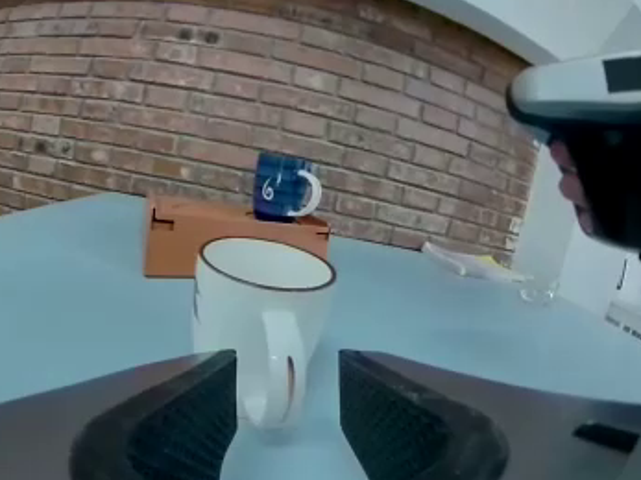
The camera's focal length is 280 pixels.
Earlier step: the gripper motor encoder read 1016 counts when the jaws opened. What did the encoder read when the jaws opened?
The encoder read 1016 counts when the jaws opened.
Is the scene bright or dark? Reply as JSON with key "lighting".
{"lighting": "bright"}
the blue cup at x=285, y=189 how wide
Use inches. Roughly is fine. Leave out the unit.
3
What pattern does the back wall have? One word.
Brick
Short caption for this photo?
Gripper reaching for a mug
